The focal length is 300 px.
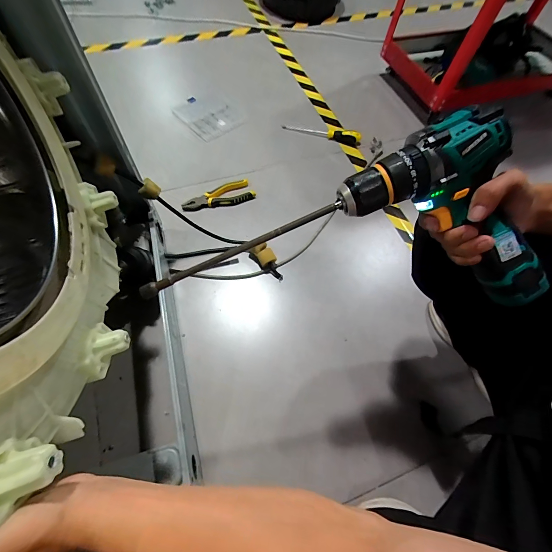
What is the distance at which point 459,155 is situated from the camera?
0.866ft

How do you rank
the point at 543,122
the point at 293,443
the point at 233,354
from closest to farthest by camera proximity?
1. the point at 293,443
2. the point at 233,354
3. the point at 543,122

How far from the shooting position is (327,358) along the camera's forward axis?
632 mm

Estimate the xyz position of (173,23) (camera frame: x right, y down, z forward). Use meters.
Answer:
(-0.441, -1.092, 1.288)

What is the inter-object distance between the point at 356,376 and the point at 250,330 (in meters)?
0.242

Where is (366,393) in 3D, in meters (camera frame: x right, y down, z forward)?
(0.181, 0.236, 0.597)

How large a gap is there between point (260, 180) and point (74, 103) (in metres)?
0.448

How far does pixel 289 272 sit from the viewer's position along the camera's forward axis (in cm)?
70.9

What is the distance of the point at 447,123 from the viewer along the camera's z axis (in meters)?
0.273

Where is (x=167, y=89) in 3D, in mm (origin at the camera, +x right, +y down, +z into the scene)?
(-374, -643, 1029)

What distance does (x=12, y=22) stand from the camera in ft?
1.201

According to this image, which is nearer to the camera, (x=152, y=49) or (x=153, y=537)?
(x=153, y=537)

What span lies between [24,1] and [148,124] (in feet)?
1.850

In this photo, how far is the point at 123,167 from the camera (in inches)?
21.68

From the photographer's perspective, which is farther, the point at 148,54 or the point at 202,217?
the point at 148,54

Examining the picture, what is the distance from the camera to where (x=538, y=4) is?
0.990 metres

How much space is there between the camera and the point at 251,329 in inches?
25.82

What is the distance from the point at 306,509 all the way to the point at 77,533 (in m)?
0.159

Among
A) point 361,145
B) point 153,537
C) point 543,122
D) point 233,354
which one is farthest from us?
point 543,122

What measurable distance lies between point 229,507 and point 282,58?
1389mm

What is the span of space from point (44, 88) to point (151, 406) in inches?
20.66

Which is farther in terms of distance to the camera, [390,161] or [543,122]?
[543,122]

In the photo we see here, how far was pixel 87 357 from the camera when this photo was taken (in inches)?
11.81
